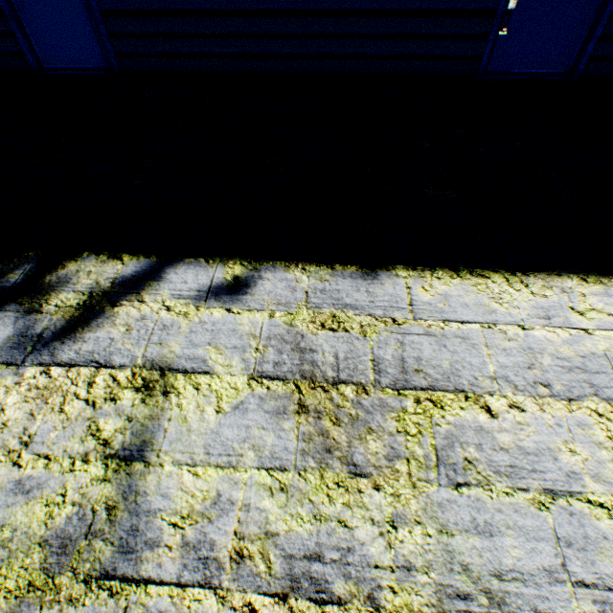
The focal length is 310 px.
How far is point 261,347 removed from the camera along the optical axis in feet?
5.12

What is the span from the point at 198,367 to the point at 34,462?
737mm

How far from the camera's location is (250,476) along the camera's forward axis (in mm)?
1235

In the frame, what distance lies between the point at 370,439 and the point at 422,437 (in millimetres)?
225

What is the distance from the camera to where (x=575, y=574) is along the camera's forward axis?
105 centimetres

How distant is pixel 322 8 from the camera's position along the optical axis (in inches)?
119

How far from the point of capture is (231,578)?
3.48 ft

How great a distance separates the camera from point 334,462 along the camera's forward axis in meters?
1.26

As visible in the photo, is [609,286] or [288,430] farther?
[609,286]

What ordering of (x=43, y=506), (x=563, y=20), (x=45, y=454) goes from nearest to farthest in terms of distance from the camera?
1. (x=43, y=506)
2. (x=45, y=454)
3. (x=563, y=20)

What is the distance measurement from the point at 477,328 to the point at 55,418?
2074 millimetres

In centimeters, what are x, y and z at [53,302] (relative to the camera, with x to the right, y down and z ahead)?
(-144, -2, 174)

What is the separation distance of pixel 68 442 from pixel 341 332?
1.32 meters

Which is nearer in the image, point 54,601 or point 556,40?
point 54,601

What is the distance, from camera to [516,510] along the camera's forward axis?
116 centimetres

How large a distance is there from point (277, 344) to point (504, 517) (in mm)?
1150

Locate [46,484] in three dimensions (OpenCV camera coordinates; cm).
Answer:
(-105, 71, 123)

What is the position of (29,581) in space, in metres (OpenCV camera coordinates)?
(-0.96, 0.96, 1.07)

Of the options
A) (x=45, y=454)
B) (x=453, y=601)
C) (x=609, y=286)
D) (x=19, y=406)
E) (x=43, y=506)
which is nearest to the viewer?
(x=453, y=601)

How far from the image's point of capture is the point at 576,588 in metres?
1.03

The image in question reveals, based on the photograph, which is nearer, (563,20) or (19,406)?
(19,406)

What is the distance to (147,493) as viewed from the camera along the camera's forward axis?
1208 mm

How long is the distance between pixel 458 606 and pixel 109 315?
1.96 meters
